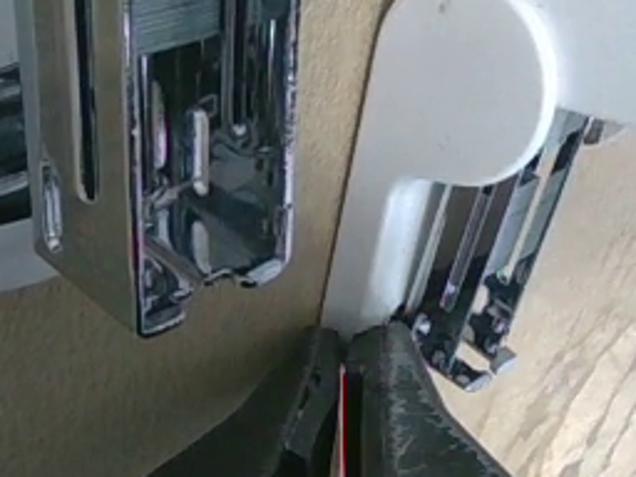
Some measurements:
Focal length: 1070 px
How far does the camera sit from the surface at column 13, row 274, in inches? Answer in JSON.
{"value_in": 3.8}
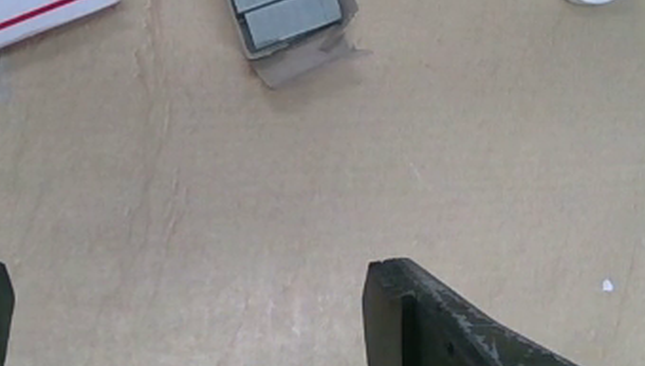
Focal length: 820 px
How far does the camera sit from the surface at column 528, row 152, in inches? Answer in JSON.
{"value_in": 12.6}
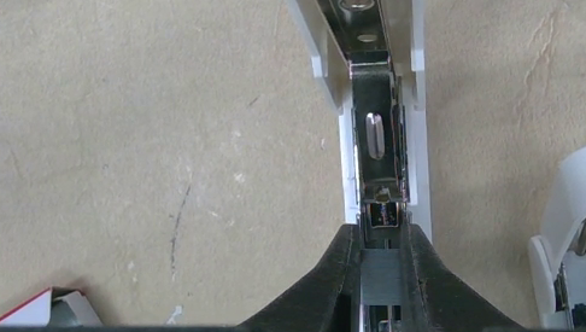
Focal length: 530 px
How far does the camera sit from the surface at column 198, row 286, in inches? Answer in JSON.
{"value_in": 8.1}
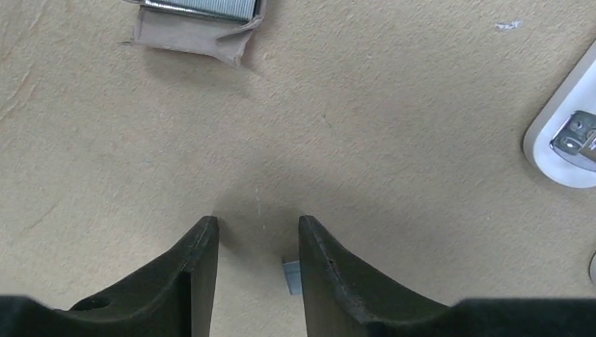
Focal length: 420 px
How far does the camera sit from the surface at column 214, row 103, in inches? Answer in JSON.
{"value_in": 5.4}
